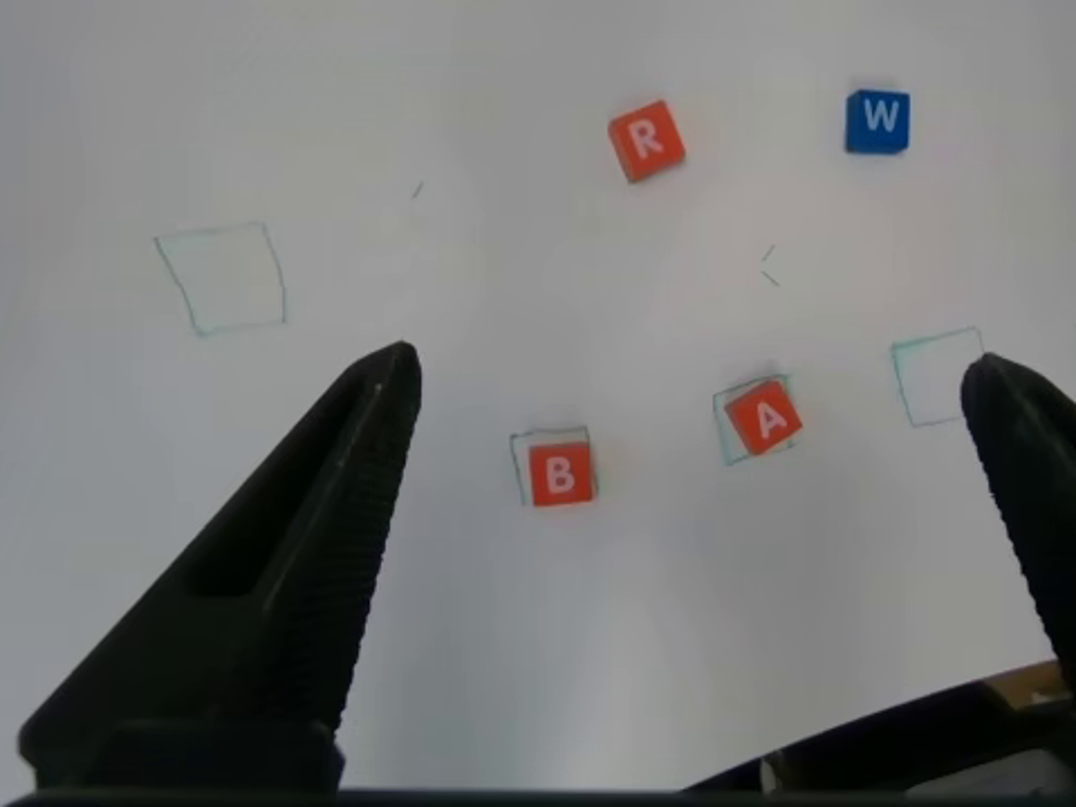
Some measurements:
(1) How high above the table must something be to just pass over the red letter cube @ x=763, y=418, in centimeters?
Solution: 1.5
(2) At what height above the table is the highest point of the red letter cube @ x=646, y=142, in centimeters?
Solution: 1.7
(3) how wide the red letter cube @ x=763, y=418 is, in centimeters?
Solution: 3.1
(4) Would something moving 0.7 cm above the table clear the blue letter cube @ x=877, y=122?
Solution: No.
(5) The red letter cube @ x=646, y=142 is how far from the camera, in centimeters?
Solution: 36.3
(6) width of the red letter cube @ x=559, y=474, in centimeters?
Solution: 3.1
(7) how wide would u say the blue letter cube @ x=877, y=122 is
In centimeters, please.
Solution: 3.3
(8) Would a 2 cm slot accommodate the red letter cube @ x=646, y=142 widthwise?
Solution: No.
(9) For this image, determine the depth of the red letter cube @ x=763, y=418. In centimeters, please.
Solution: 38.3
